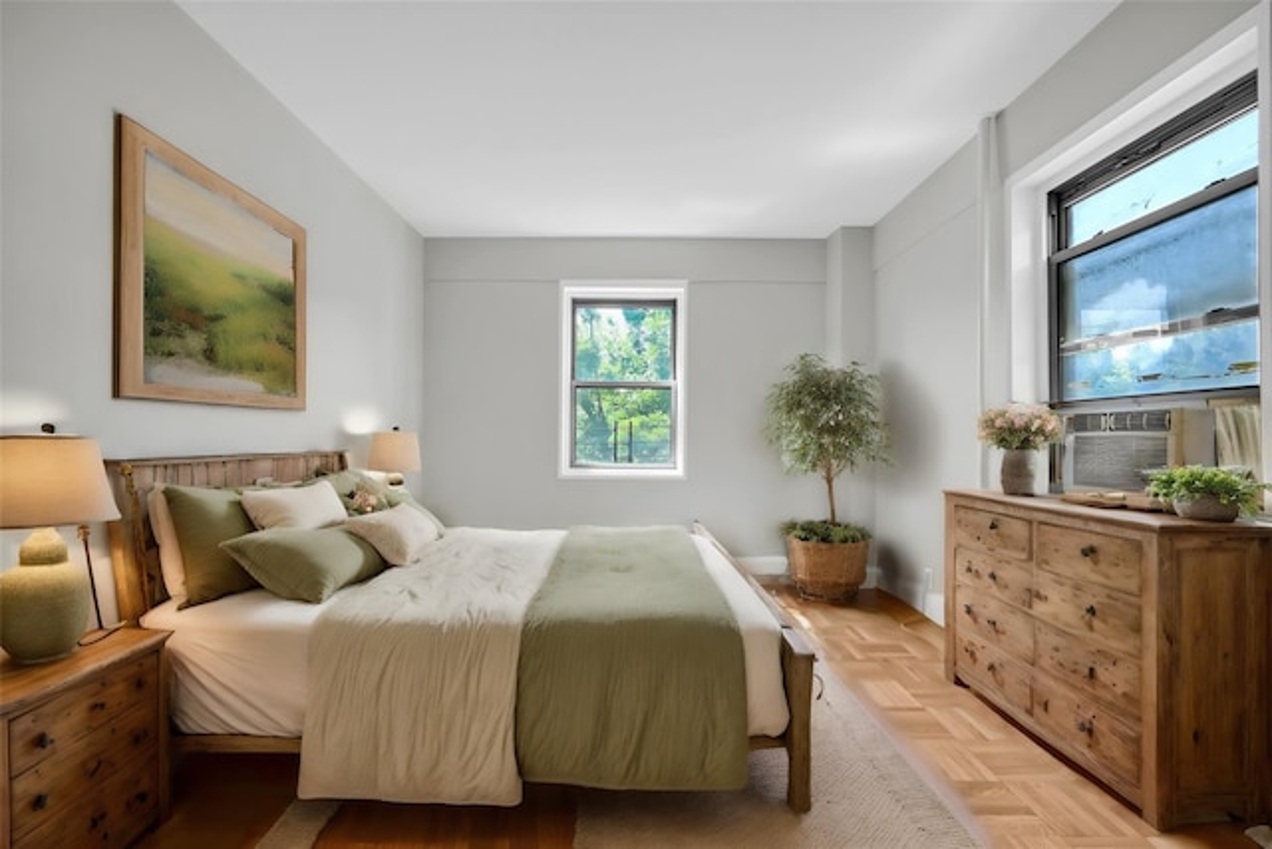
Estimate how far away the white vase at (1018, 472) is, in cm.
258.8
